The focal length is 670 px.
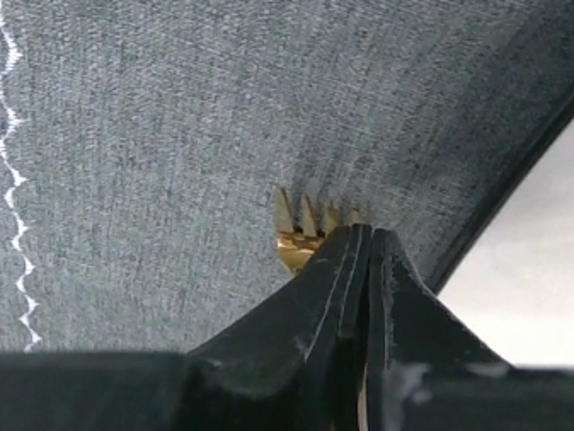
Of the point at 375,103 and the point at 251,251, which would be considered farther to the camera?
the point at 251,251

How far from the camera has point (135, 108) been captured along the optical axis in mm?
161

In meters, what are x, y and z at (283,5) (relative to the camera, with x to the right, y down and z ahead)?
(-0.001, -0.041, 0.129)

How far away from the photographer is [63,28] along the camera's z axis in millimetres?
149

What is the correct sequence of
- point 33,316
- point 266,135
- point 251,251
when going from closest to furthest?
point 266,135, point 251,251, point 33,316

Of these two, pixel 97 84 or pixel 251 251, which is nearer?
pixel 97 84

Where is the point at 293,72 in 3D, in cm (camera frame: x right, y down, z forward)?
(0.2, -3.0, 14.1)

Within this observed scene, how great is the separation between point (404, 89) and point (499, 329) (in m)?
0.072

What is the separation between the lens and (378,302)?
0.098 metres

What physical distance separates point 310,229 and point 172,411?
0.458 feet

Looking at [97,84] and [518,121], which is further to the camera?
[97,84]

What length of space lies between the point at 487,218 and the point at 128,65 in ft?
0.280

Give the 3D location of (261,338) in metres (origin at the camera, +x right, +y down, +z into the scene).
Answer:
(-0.003, 0.015, 0.086)

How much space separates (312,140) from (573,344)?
8.7cm

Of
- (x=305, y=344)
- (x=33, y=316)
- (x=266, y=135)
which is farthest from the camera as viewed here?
(x=33, y=316)

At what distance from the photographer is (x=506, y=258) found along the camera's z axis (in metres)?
0.144

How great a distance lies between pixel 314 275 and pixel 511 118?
5.8 centimetres

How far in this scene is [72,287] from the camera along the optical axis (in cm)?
23.1

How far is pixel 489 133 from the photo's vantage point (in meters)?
0.139

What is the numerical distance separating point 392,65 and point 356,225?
35mm

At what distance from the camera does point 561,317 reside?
0.158 m

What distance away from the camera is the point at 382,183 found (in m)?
0.159

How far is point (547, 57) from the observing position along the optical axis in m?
0.121
